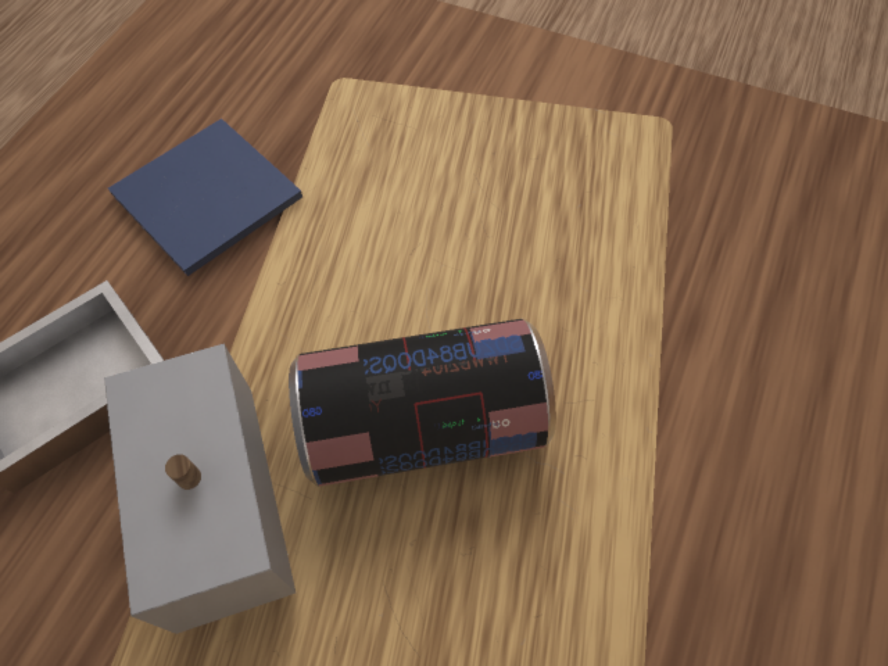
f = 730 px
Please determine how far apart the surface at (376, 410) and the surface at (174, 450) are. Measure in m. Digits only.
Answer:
0.094
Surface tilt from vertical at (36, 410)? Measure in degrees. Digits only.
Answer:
90
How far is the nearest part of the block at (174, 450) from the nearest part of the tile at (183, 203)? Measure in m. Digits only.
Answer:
0.089
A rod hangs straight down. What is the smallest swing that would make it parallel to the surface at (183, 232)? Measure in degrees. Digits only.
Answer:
90
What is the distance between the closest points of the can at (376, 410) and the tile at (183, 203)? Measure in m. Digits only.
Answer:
0.115
